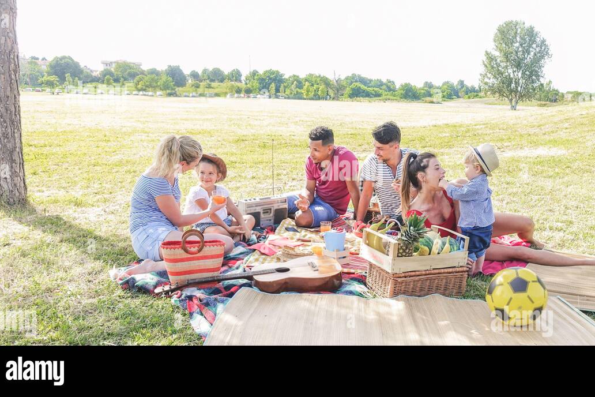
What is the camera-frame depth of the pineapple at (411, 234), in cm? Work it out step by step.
Edge pixels: (417, 213), (407, 257)
Actual size across the view ≈ 37.7 cm
Size in the image = √((417 − 407)² + (257 − 213)²) = 45 px
Focal length ≈ 480 px
Distance from the camera = focal length × actual size / size in the image = 480 × 37.7 / 45 = 402.1 cm
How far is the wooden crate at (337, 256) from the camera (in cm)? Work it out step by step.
Edge pixels: (323, 254), (349, 254)
Actual size across the view ≈ 25.7 cm
Size in the image = 349 − 323 = 26 px
Distance from the camera = focal length × actual size / size in the image = 480 × 25.7 / 26 = 474.5 cm
